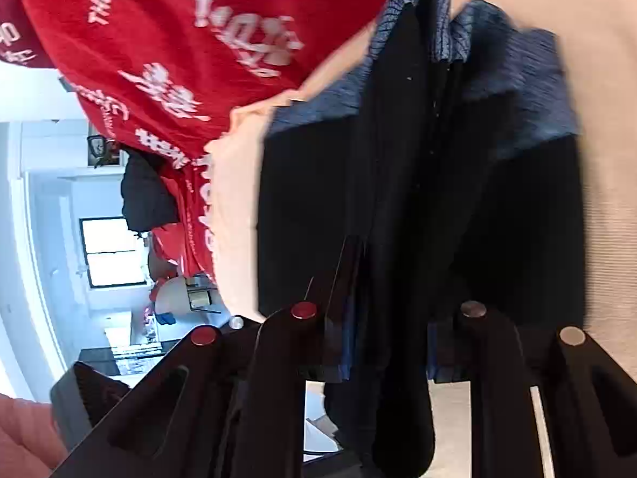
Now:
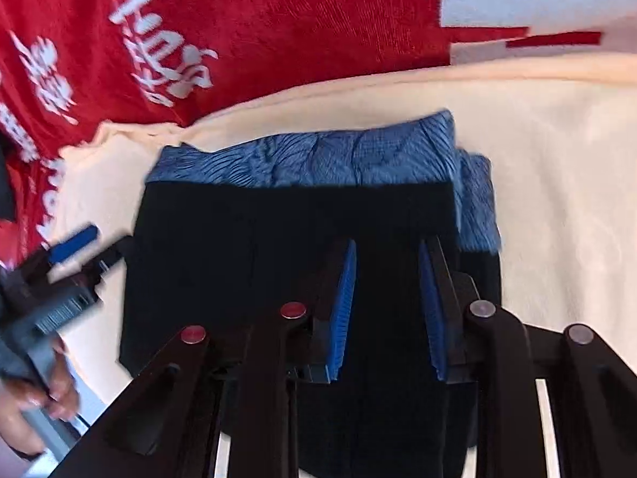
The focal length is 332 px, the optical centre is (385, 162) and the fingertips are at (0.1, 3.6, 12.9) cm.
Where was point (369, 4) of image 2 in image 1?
out of view
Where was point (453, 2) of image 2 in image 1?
out of view
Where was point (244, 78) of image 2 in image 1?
[326, 28]
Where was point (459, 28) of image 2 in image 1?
out of view
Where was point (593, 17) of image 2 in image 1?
out of view
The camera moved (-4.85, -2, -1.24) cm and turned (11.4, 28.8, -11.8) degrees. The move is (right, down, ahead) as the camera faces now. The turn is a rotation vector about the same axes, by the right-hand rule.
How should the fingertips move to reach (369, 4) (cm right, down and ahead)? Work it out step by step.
Same point in image 1: out of view, so can't triangulate
Depth by eye ≈ 18.2 cm
Right of the camera ≈ -1.0 cm
Down from the camera ≈ -9.4 cm
From the fingertips = (right, down, depth) - fingertips = (-1.0, -9.4, 18.2) - (0.1, 3.6, 12.9) = (-1.1, -13.0, 5.3) cm
Between the fingers? no
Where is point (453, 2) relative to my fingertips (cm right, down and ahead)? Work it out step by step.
Same point in image 1: out of view, so can't triangulate
Depth by eye ≈ 17.2 cm
Right of the camera ≈ 3.9 cm
Down from the camera ≈ -9.2 cm
From the fingertips = (right, down, depth) - fingertips = (3.9, -9.2, 17.2) - (0.1, 3.6, 12.9) = (3.8, -12.8, 4.3) cm
Between the fingers? no
